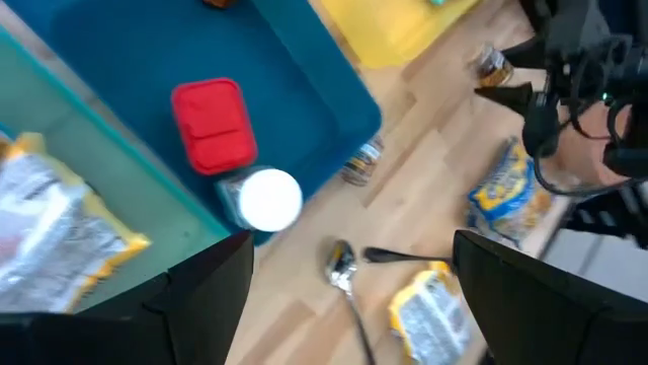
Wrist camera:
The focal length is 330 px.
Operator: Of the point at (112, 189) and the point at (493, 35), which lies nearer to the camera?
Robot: the point at (112, 189)
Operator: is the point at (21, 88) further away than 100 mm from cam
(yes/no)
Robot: yes
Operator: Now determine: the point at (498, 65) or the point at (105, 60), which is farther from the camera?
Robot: the point at (498, 65)
